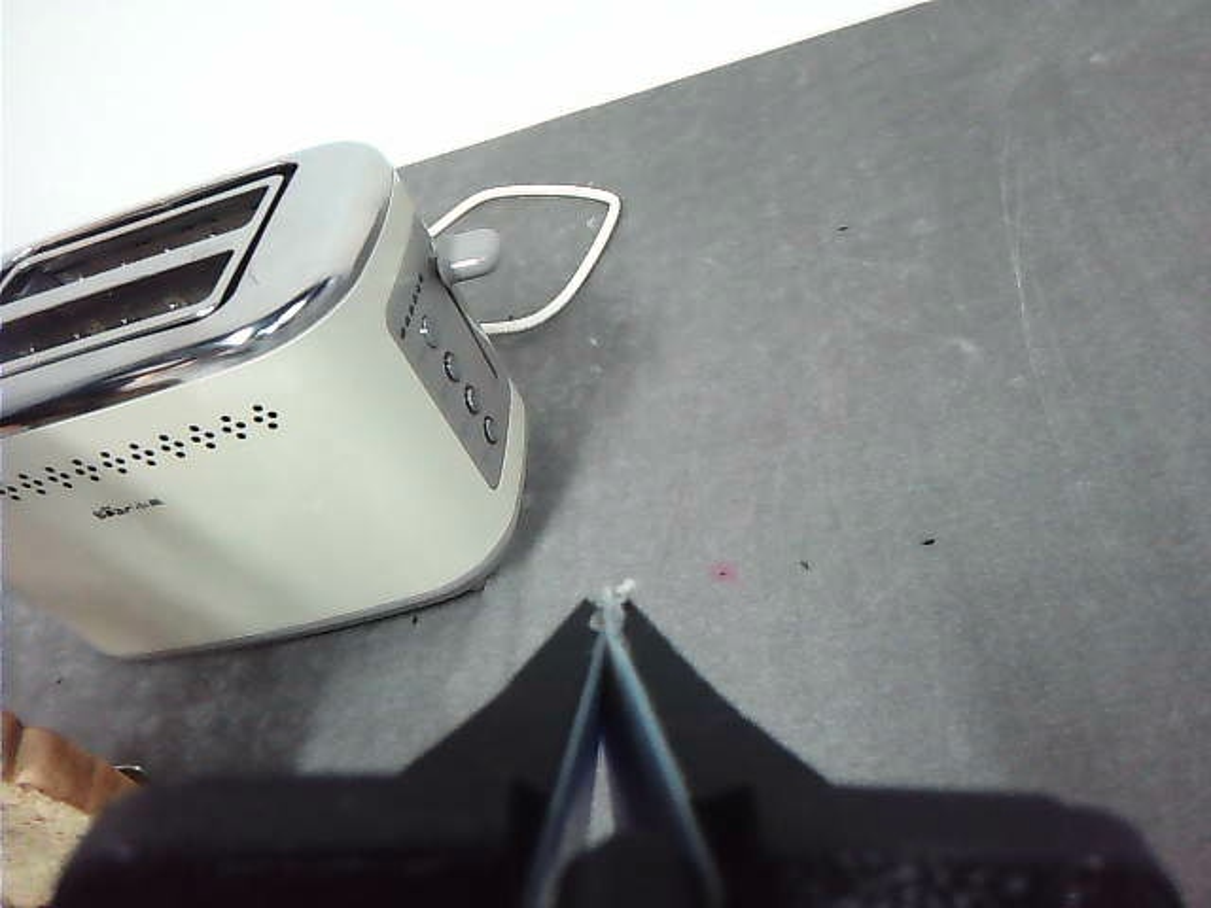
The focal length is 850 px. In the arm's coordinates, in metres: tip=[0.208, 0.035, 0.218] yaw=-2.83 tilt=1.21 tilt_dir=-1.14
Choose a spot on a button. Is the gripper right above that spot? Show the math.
Button: pixel (453, 367)
Spot straight below the gripper: below the picture
Error right in the picture ≈ -0.109 m
Error up in the picture ≈ 0.224 m
Picture right, in the arm's axes = (cos(yaw), sin(yaw)) = (cos(-2.83), sin(-2.83)) = (-0.952, -0.307)
Picture up, in the arm's axes = (-sin(yaw), cos(yaw)) = (0.307, -0.952)
Move = error right · picture right + error up · picture up = -0.109 · (-0.952, -0.307) + 0.224 · (0.307, -0.952) = (0.173, -0.180) m
Goal = tip + move = (0.208, 0.035) + (0.173, -0.180) = (0.381, -0.145) m
Length of the move = √(0.173² + (-0.180)²) = 0.250 m
Lined up (within 0.02 m)? 0.250 ≥ 0.02, so no
